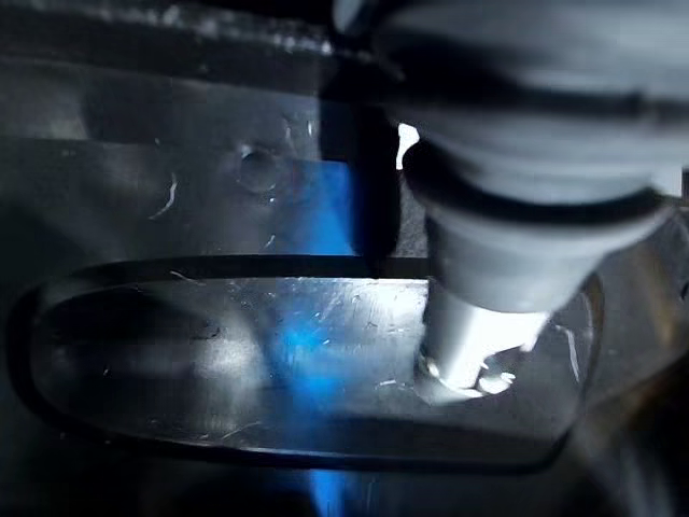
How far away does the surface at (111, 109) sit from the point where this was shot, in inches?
3 in from the camera.
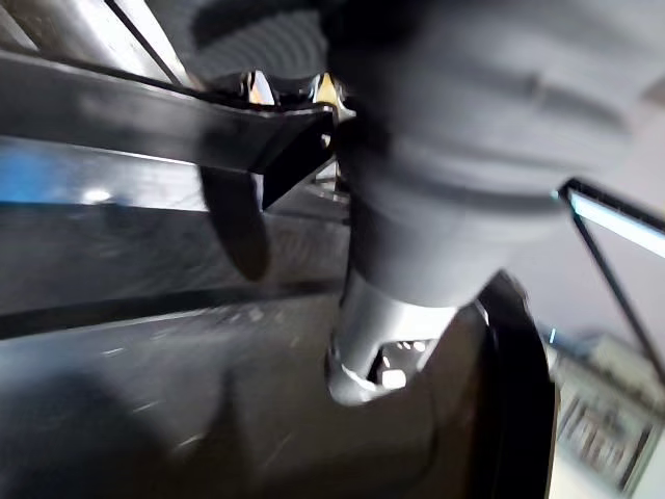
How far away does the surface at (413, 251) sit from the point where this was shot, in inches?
3 in from the camera.
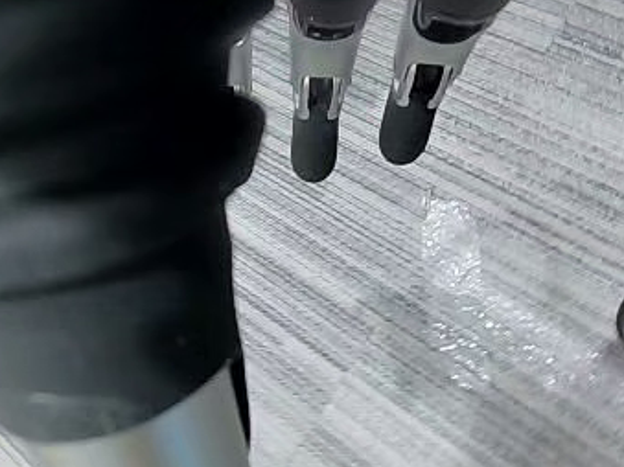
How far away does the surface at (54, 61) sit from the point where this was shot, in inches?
2 in from the camera.
